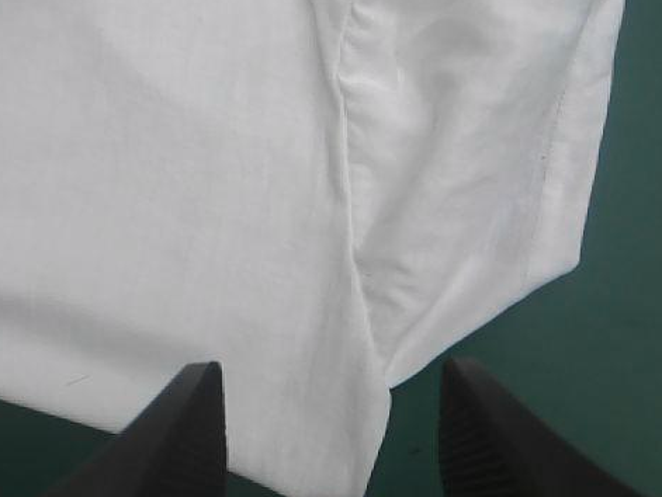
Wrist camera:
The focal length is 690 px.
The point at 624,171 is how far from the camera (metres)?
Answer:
0.287
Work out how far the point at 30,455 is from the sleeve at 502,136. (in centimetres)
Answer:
24.1
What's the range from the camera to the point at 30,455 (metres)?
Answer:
0.304
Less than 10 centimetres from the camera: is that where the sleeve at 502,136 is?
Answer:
no
